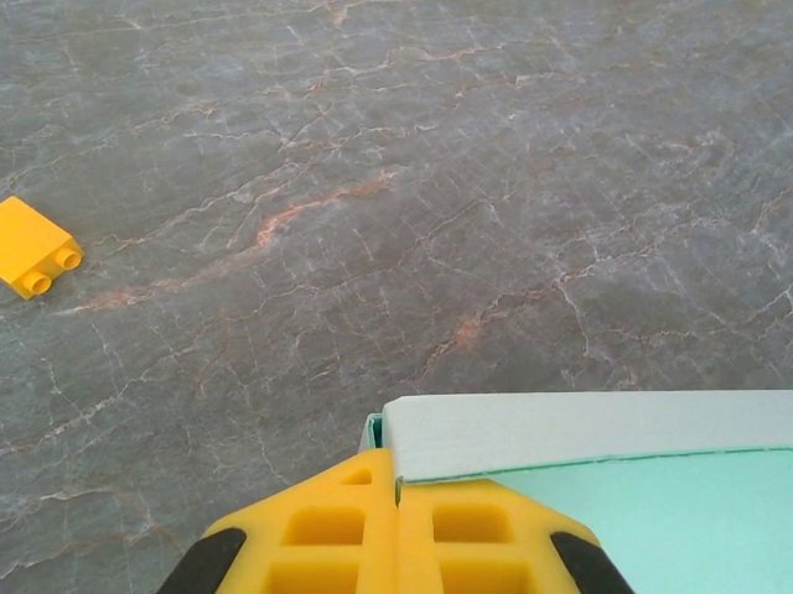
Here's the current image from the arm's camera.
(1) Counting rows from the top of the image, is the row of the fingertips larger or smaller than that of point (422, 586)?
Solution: Smaller
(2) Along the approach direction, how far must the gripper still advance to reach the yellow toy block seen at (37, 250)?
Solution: ~12.9 cm
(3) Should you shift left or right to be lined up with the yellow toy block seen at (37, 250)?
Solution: Left
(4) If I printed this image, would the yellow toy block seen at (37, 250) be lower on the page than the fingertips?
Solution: No
